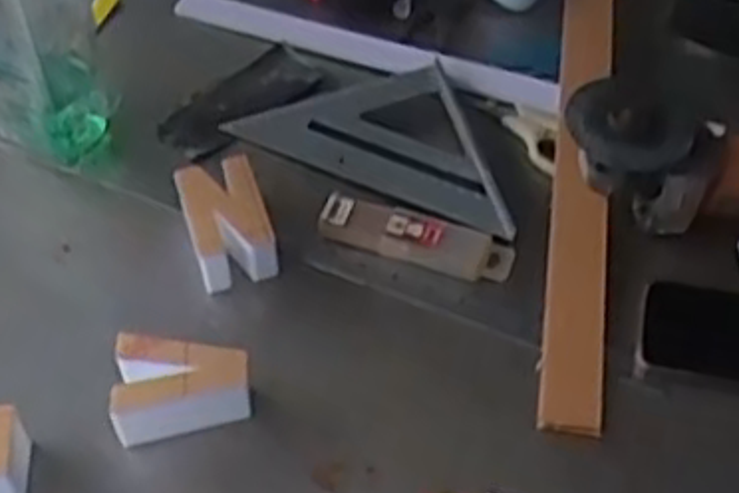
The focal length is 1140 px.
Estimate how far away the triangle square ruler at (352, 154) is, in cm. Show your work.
Edges: (224, 126), (515, 237)
Physical span: about 24.1 cm
Span in pixels = sqrt((515 - 224)^2 + (237 - 126)^2) = 311 px
Depth = focal length * physical span / span in pixels = 1140 * 24.1 / 311 = 88.3 cm
